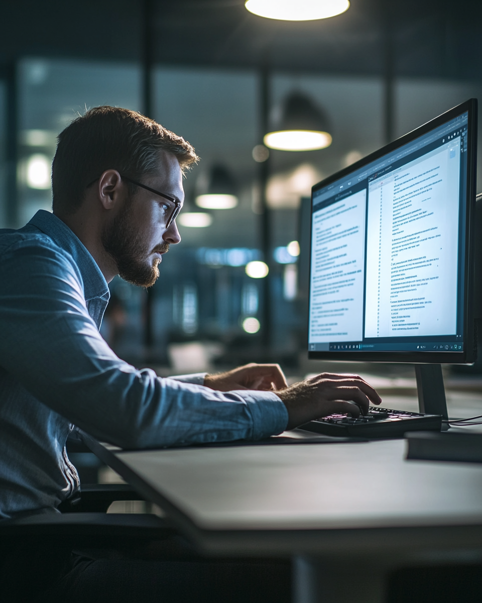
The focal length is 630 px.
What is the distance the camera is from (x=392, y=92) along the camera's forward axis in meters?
5.79

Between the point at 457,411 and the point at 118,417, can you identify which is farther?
the point at 457,411

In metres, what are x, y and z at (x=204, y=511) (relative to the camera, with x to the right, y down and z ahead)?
(-0.03, 0.18, 0.53)

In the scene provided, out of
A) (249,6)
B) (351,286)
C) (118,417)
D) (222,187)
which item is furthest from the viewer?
(222,187)

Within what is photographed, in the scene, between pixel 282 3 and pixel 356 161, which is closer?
pixel 356 161

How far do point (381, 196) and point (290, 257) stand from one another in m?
4.45

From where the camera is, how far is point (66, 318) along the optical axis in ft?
2.76

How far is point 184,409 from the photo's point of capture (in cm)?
83

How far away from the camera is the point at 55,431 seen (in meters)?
0.99

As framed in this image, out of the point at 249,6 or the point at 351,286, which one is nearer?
the point at 351,286

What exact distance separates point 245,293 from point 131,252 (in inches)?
180

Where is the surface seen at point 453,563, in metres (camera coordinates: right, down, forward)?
(0.36, 0.44, 1.06)

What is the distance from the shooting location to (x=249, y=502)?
0.56 m

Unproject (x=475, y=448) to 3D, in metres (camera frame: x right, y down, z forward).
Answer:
(0.27, 0.17, 0.73)

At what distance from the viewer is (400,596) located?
109 cm

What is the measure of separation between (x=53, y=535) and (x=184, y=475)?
0.21m

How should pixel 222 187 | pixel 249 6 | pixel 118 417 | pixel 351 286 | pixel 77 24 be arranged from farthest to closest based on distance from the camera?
pixel 222 187, pixel 77 24, pixel 249 6, pixel 351 286, pixel 118 417

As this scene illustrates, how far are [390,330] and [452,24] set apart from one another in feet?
16.4

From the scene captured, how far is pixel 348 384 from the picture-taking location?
3.23ft

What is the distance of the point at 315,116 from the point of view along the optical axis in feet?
15.0

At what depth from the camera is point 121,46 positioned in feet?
16.9

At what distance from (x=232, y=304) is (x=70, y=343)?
5.19 m

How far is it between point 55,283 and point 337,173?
28.0 inches
